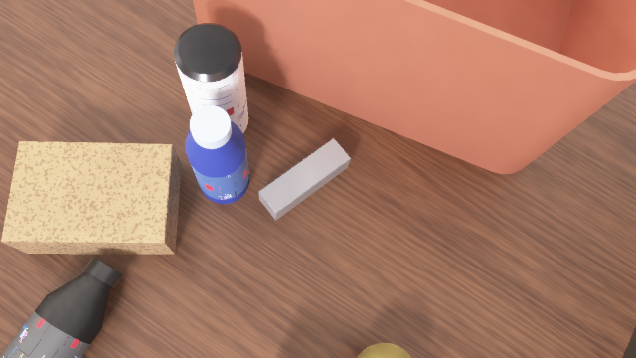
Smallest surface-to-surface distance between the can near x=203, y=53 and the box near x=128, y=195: 3.3 cm
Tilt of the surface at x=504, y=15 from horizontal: 0°
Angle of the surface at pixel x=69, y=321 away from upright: 69°
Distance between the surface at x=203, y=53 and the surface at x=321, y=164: 15.5 cm
